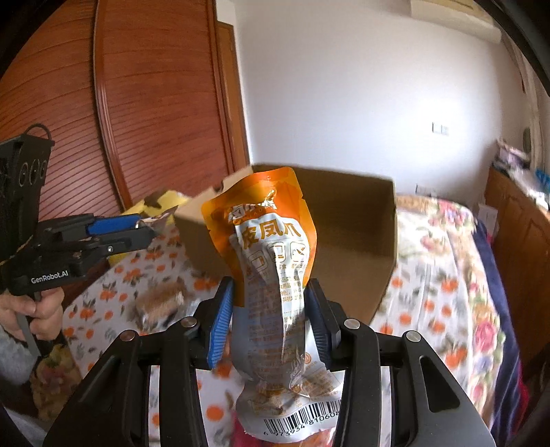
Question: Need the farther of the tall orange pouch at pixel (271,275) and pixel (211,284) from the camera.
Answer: pixel (211,284)

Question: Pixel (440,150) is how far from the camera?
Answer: 129.5 centimeters

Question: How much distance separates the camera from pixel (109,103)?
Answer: 52.5 centimeters

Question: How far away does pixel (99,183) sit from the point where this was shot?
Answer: 61.5 centimeters

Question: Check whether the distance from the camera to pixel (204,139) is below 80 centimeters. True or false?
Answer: false

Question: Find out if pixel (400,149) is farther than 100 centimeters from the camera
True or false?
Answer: true

